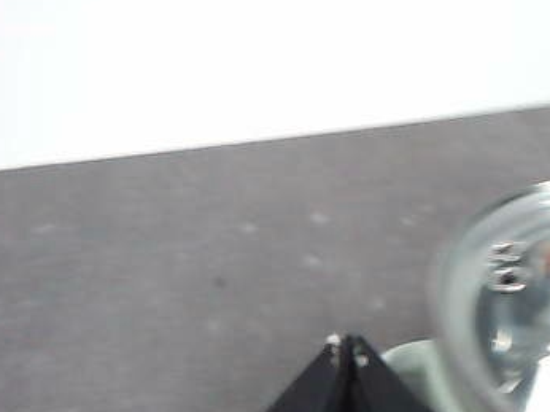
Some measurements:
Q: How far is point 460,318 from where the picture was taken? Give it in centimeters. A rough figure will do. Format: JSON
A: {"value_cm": 30}
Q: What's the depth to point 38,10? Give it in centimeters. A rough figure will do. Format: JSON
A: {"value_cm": 74}
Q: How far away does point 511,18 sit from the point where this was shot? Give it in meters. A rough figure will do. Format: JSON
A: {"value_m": 0.79}
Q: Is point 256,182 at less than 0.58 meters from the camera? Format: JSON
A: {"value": false}
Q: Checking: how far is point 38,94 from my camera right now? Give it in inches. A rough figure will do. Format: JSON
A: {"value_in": 31}
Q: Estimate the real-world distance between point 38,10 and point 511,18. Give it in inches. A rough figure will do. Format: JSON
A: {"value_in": 20}
